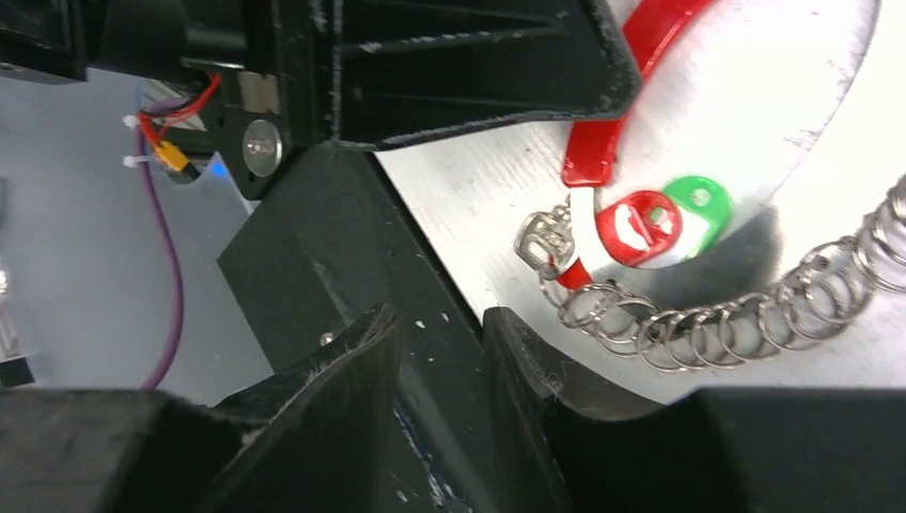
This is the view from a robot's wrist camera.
The along-axis distance from the fingertips to the green tag seen at column 697, row 192 works out to 2.9 cm.
The left/right gap between the gripper fingers and the red tag seen at column 640, row 235 measures 6.8 cm right.
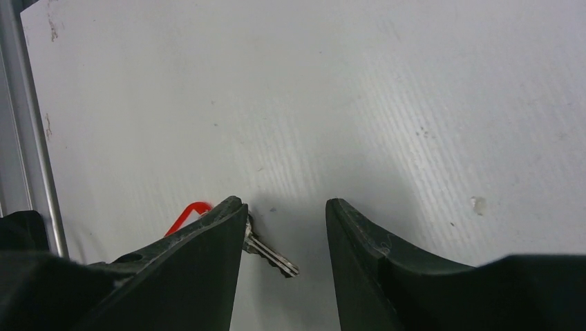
The along-axis distance from the fingertips to the red tag works out to 0.6 cm.
The left/right gap between the gripper fingers and the red tag measures 5.2 cm left.
